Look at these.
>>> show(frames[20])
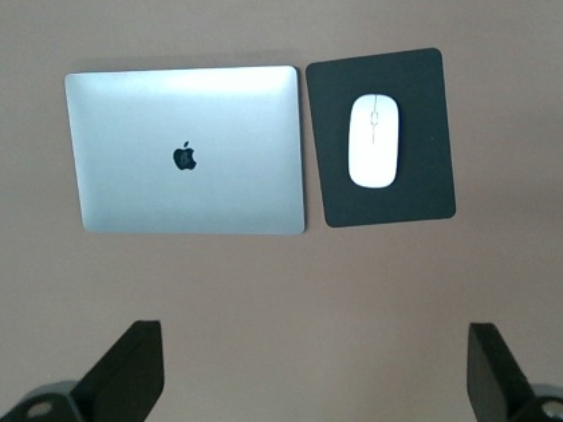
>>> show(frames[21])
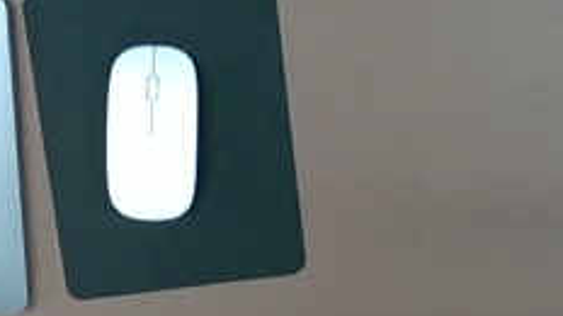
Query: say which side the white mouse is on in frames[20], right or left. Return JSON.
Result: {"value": "right"}
